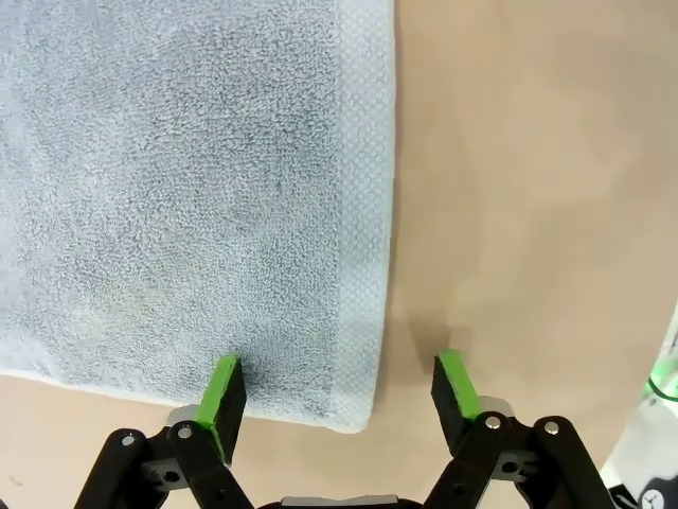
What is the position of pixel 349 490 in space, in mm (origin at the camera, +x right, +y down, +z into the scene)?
(6, 124, 183)

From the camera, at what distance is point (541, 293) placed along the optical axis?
137 millimetres

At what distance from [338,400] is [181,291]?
0.08 meters

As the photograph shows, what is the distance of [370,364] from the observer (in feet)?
0.49

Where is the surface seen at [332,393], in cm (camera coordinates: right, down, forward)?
(-0.3, 5.6, 15.6)

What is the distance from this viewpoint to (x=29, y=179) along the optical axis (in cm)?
12.3

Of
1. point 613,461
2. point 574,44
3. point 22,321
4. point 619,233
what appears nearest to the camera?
point 574,44

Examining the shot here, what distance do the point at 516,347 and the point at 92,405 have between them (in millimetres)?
213

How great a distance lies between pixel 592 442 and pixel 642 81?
19.2cm

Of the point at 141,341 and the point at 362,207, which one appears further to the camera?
the point at 141,341

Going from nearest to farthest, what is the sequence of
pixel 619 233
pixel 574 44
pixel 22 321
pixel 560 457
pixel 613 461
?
1. pixel 560 457
2. pixel 574 44
3. pixel 619 233
4. pixel 22 321
5. pixel 613 461

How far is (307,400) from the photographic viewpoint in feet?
0.52

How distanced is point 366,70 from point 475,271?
0.261 feet

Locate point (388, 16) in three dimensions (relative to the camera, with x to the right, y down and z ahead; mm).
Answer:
(16, -77, 103)

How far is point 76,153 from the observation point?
0.394ft

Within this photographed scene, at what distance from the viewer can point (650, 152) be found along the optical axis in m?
0.11

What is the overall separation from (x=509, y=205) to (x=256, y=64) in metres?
0.10

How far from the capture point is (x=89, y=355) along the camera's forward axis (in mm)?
155

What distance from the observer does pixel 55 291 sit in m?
0.14

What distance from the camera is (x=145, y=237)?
0.13 metres

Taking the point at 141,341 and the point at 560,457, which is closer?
the point at 560,457

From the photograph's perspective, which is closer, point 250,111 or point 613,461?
point 250,111

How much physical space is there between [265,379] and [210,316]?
1.39 inches
